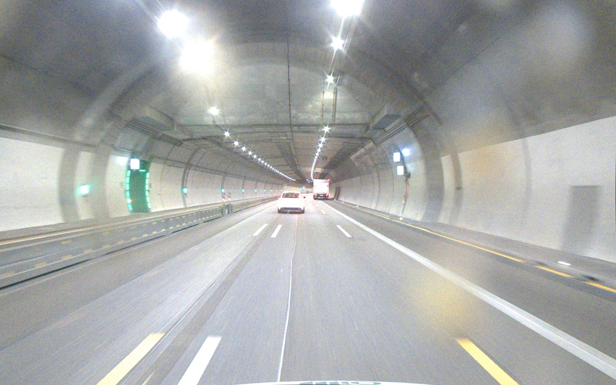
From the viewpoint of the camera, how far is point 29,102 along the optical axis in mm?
17184

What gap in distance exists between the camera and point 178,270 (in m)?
9.97

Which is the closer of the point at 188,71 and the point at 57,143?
the point at 57,143

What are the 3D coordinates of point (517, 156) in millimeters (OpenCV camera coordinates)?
(6463, -994, 16359)

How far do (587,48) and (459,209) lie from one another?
11725 mm

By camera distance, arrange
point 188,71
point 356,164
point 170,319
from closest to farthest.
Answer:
point 170,319, point 188,71, point 356,164

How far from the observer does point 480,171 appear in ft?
65.1

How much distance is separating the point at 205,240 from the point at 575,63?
11012 millimetres

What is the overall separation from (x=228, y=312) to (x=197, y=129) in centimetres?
2740

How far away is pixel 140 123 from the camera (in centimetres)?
2657

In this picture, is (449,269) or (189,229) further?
(189,229)

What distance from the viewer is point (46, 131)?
63.5ft

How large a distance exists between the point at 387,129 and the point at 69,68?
17692 mm

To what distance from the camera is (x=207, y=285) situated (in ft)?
27.5

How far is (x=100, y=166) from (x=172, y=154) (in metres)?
10.9

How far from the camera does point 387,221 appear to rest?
26824 mm

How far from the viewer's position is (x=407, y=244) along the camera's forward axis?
50.0ft

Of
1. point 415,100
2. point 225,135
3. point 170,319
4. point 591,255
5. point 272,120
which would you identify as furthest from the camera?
point 225,135

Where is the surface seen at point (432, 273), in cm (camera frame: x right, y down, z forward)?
(228, 153, 986)

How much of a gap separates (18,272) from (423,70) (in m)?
15.6

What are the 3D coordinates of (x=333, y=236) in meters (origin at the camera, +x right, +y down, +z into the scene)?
(0.70, 1.53, 17.49)

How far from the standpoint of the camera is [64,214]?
2151cm

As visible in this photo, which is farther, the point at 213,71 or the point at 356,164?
the point at 356,164
